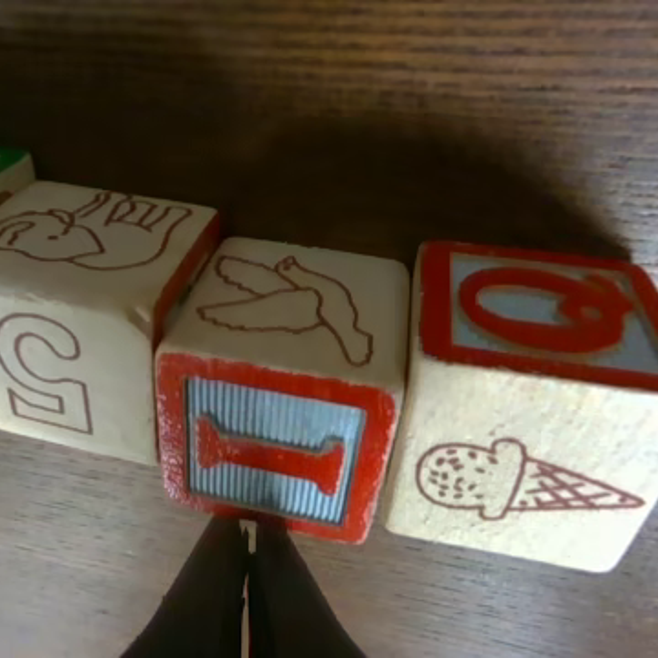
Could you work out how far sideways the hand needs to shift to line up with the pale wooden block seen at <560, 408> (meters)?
right by 0.034

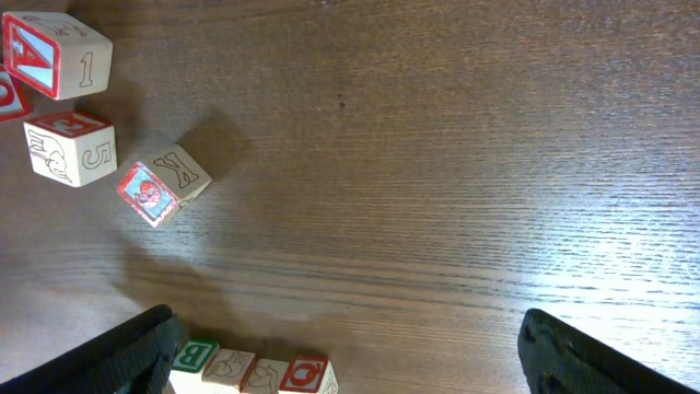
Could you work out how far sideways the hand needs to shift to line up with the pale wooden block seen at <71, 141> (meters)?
left by 0.146

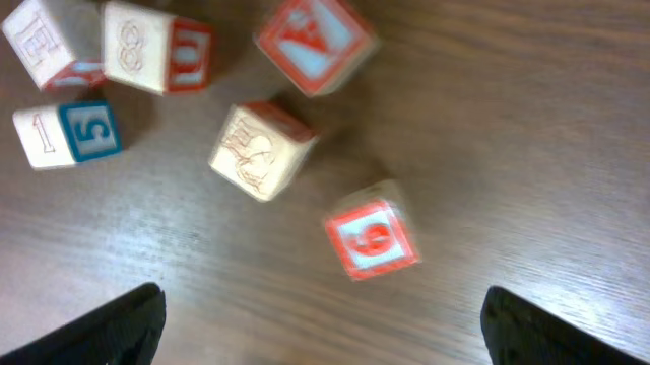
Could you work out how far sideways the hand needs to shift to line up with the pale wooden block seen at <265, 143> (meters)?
left by 0.023

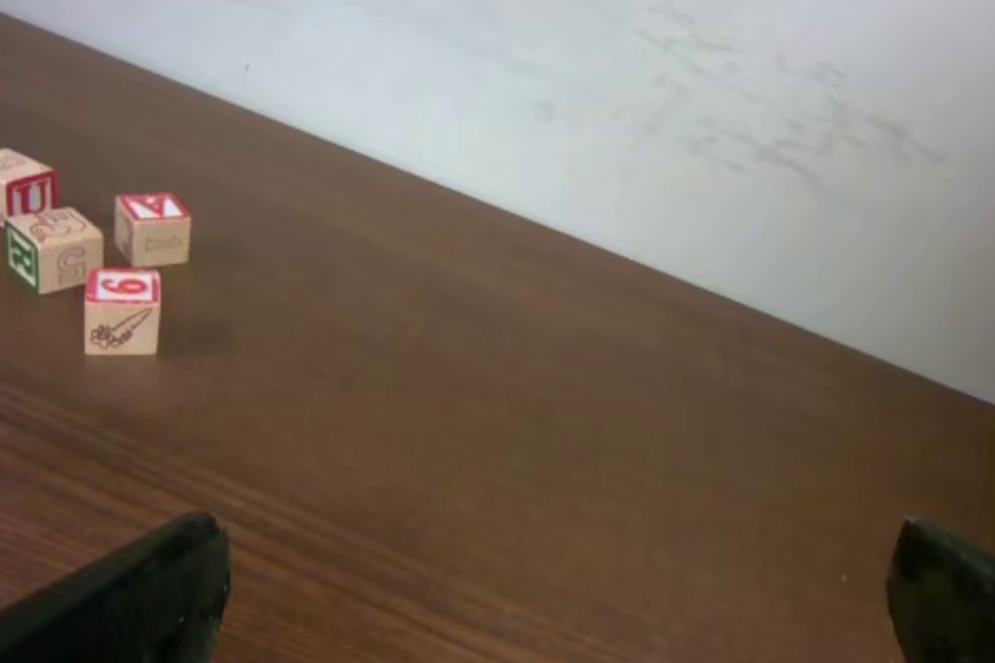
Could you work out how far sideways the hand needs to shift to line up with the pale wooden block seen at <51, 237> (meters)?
left by 0.249

